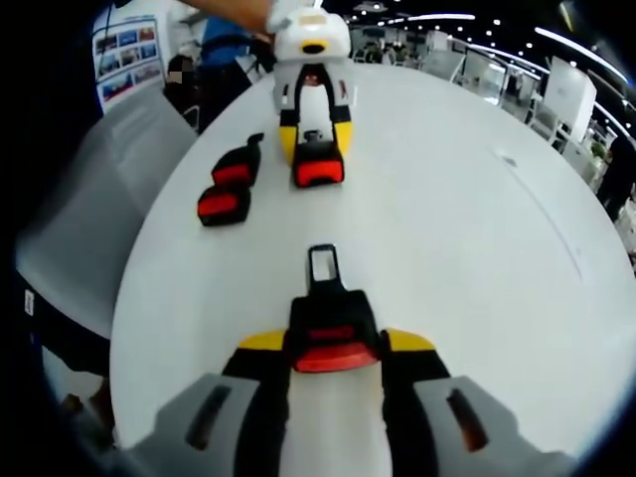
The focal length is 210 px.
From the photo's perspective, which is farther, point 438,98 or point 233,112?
point 438,98

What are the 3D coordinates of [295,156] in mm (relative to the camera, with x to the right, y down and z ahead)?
(-33, -91, 209)

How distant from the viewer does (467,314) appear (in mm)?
127

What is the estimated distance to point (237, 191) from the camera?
0.180 metres

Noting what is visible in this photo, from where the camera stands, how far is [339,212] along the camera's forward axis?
0.636ft

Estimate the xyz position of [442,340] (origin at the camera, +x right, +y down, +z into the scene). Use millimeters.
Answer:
(81, 69, 119)

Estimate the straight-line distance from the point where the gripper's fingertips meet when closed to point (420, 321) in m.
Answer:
0.062

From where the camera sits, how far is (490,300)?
0.130m

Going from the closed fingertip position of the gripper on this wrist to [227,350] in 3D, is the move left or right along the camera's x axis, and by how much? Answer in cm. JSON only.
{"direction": "left", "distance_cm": 7.5}

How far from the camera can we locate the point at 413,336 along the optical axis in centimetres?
9.5

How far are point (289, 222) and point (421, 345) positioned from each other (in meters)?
0.148

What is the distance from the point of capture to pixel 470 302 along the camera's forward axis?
0.434 feet

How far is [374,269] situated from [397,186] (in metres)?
0.108

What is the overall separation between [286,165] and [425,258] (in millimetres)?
192

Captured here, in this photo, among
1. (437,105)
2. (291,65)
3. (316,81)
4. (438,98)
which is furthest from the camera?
(438,98)

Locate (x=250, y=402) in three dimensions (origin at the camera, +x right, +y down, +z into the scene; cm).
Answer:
(-2.4, 5.2, 4.9)

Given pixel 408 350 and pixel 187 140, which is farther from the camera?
pixel 187 140

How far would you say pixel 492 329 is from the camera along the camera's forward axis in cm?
11.6

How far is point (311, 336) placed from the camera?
106 millimetres

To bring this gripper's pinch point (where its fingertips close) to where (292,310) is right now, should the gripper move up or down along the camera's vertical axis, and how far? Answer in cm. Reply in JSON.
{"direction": "up", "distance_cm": 2.0}

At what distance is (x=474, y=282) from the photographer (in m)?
0.142

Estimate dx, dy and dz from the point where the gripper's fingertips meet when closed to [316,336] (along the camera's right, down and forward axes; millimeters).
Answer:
(-10, -11, -20)

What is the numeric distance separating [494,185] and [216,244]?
353mm

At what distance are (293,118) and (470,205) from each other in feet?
0.736

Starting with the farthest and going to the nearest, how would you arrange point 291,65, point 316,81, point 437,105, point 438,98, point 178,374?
point 438,98 > point 437,105 > point 316,81 > point 291,65 > point 178,374

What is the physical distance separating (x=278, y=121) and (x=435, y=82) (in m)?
0.977

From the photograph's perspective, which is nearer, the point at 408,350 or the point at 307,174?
the point at 408,350
